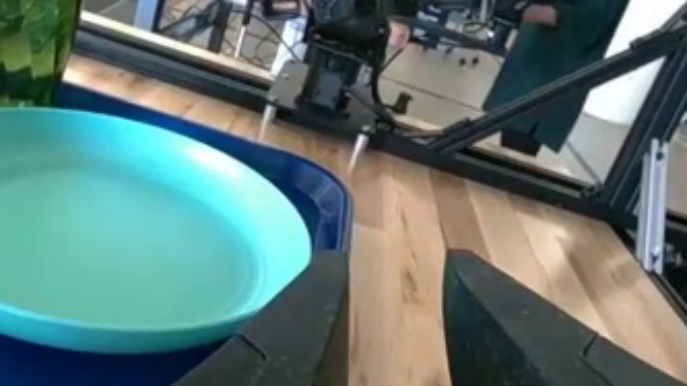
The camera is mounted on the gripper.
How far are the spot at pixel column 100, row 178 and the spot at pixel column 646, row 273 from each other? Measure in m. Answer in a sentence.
A string stretched from the spot at pixel column 100, row 178 to the spot at pixel column 646, row 273 would measure 0.541 m.
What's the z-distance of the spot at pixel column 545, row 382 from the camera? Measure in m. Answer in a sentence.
The spot at pixel column 545, row 382 is at a depth of 0.067 m.
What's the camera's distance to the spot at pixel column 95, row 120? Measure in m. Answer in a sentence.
The spot at pixel column 95, row 120 is at a depth of 0.494 m.
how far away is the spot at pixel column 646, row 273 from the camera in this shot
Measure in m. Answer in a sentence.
The estimated depth of the spot at pixel column 646, row 273 from the camera is 0.692 m.
